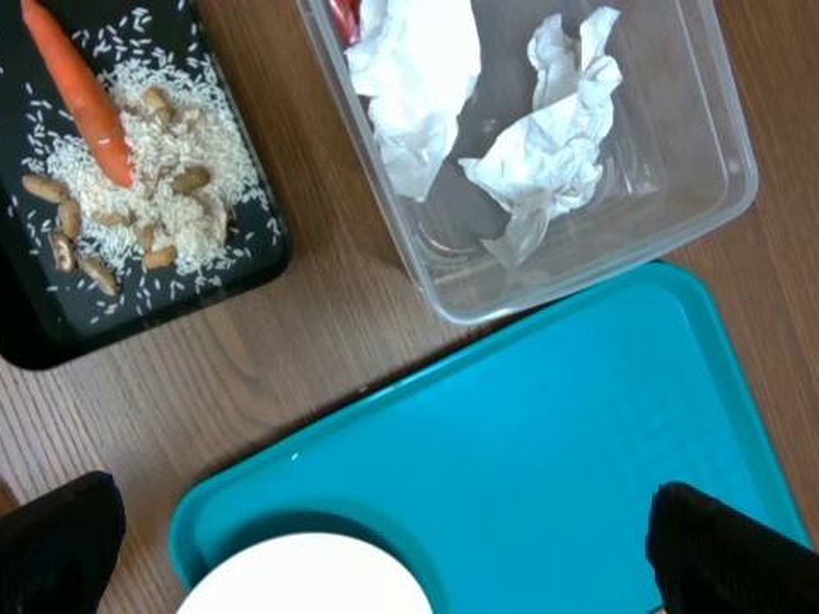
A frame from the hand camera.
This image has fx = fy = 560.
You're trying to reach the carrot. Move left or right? Left
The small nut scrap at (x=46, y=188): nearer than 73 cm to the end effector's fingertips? Yes
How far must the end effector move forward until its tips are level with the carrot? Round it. 27 cm
